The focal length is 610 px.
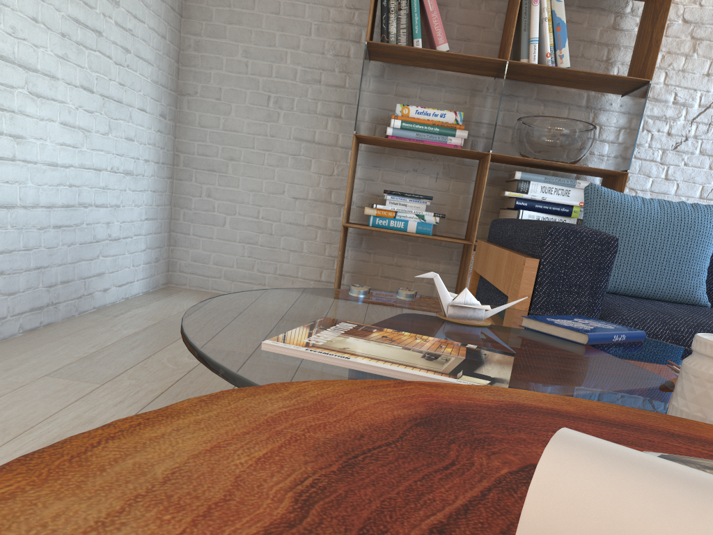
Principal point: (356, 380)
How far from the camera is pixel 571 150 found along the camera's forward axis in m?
2.91

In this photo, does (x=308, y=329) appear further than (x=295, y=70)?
No

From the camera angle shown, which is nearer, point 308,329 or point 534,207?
point 308,329

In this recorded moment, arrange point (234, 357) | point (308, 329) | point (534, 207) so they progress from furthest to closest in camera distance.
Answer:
point (534, 207)
point (308, 329)
point (234, 357)

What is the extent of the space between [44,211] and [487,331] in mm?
1798

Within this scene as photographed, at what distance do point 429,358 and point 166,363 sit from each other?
1.46 meters

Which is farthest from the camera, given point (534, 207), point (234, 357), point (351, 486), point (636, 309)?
point (534, 207)

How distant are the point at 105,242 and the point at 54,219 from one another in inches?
17.0

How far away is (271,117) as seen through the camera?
3291 mm

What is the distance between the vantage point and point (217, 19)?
10.4 feet

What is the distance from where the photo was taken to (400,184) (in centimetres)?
334

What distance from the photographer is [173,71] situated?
318 centimetres

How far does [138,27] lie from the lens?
2.72 metres

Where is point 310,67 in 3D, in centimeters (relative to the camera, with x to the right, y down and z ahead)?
(-25, -166, 321)

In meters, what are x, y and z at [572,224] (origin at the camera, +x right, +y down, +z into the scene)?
(0.60, -0.44, 1.70)

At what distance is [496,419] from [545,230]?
1266 mm

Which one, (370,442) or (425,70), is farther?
(425,70)

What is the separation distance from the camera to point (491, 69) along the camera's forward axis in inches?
117

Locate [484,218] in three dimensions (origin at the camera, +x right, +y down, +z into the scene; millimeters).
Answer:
(712, -899, 3365)

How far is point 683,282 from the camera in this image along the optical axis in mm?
2249

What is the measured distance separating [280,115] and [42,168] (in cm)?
150

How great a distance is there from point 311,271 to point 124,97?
4.20 feet

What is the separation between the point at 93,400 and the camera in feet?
5.45
